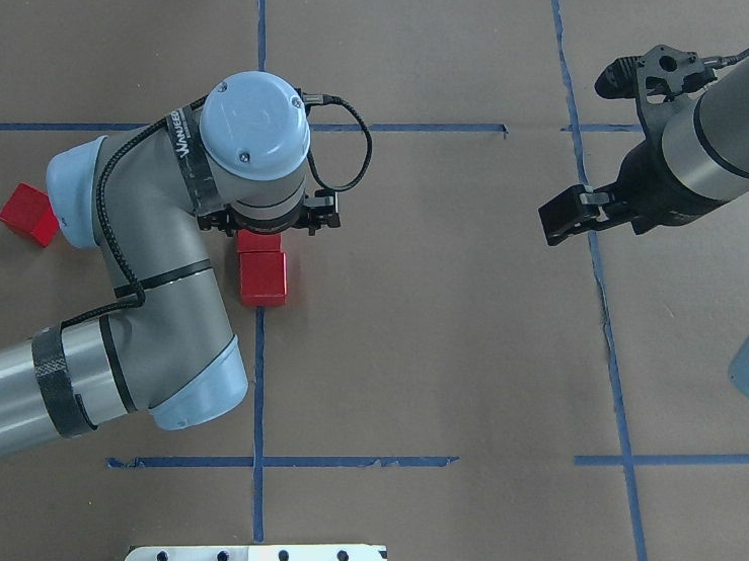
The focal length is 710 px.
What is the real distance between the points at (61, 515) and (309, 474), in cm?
26.2
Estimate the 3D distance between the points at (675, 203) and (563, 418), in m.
0.332
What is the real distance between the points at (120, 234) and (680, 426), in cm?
64.9
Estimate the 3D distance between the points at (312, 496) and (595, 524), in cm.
29.5
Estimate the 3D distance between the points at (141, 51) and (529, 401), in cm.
64.2
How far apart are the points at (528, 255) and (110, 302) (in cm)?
49.4
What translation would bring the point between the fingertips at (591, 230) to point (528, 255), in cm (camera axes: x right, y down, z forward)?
-0.9, 3.4, 14.8
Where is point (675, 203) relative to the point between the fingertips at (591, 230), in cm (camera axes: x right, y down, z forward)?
-0.5, -2.5, -15.5
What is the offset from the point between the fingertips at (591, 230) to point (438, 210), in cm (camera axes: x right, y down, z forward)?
-11.3, -2.0, 16.5
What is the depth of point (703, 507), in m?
0.745
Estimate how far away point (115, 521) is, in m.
0.735
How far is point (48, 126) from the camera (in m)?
0.897
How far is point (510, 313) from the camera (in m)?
0.819
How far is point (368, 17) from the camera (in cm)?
96.1
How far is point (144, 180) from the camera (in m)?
0.505
